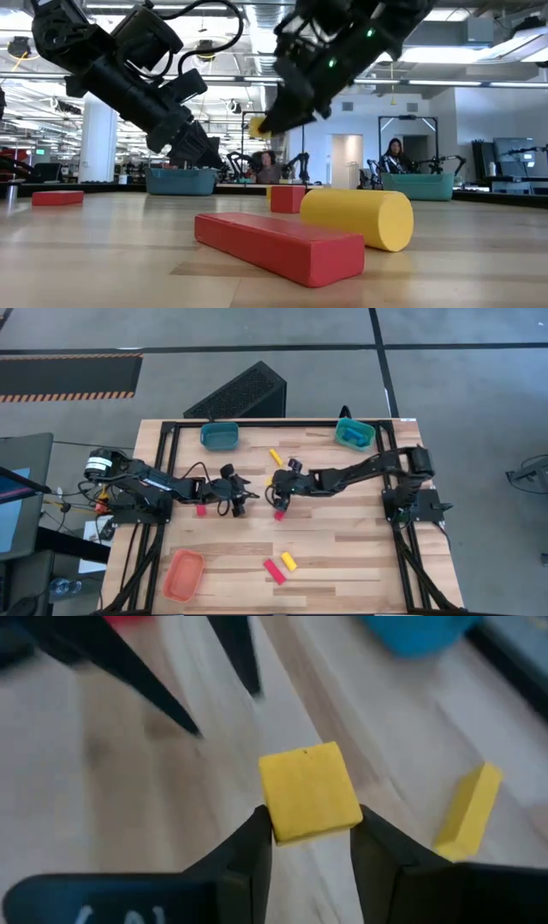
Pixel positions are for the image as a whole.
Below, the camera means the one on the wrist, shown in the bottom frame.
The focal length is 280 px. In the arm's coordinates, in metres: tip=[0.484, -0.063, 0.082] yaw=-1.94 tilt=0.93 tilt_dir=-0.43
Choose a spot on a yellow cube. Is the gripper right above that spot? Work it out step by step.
Yellow cube: pixel (308, 790)
Where the gripper would land: (304, 818)
Gap right in the image ≈ -0.001 m
Gap up in the image ≈ 0.003 m
Image right, in the arm's axes = (cos(yaw), sin(yaw)) = (cos(-1.94), sin(-1.94)) = (-0.361, -0.933)
Image up, in the arm's axes = (-sin(yaw), cos(yaw)) = (0.933, -0.361)
Move = gap right · image right + gap up · image up = -0.001 · (-0.361, -0.933) + 0.003 · (0.933, -0.361) = (0.003, 0.000) m
Goal = tip + move = (0.484, -0.063) + (0.003, 0.000) = (0.487, -0.063) m
Length of the move = √(0.003² + 0.000²) = 0.003 m
Lined up (within 0.02 m)? 0.003 < 0.02, so yes
